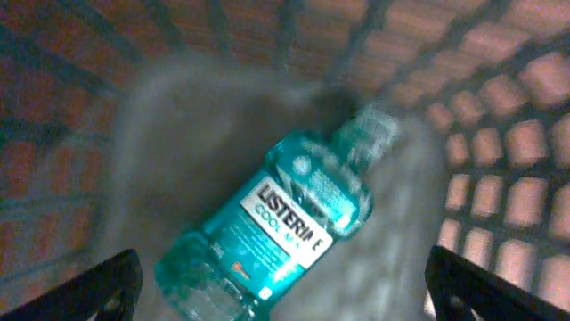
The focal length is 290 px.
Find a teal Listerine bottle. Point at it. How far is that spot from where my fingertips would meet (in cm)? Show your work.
Where the fingertips would meet: at (282, 263), depth: about 9.5 cm
Teal Listerine bottle: at (230, 267), depth: about 16.6 cm
Ahead = object depth - fingertip depth = 16.6 - 9.5 = 7.1 cm
Right of the fingertips: about -3.1 cm
Down from the fingertips: about 2.8 cm
Distance = sqrt(ahead^2 + right^2 + down^2) = sqrt(7.1^2 + (-3.1)^2 + 2.8^2) = 8.2 cm
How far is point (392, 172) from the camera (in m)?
0.21
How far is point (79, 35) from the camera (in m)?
0.13
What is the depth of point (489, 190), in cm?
16.4
